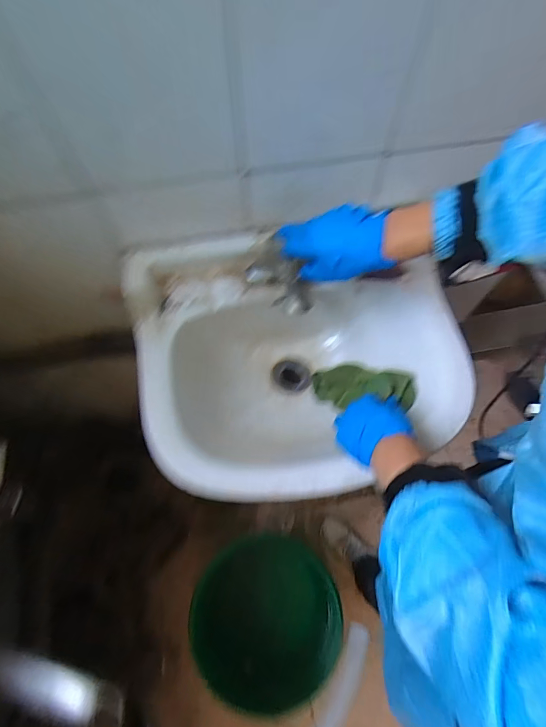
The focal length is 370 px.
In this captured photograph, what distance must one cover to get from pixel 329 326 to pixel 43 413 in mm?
675

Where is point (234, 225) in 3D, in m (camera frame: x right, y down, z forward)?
(-0.060, -0.212, 0.571)

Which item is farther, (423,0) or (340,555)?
(340,555)

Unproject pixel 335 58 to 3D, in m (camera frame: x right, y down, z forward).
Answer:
(0.074, -0.363, 0.441)

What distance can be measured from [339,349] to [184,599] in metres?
0.991

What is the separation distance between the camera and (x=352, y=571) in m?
1.052

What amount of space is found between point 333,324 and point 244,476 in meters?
0.318

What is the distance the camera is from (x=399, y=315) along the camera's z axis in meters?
0.601

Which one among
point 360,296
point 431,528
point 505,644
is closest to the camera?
point 505,644

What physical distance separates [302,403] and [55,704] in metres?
0.467

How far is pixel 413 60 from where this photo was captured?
45.5 centimetres

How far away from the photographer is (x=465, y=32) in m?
0.436

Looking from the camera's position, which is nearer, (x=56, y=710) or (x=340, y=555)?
(x=56, y=710)

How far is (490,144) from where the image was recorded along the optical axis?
531 mm

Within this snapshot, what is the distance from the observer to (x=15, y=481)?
101.5cm

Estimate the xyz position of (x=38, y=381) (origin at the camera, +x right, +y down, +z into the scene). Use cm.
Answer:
(-51.0, 3.8, 80.8)

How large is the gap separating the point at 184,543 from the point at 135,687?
1.209 feet

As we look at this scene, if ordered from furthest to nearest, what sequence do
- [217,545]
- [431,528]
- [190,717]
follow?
1. [217,545]
2. [190,717]
3. [431,528]

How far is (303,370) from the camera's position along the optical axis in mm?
718

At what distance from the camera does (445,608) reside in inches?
9.50

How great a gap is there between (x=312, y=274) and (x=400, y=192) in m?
0.235

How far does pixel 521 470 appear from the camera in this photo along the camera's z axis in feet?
0.963

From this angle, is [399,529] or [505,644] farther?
[399,529]
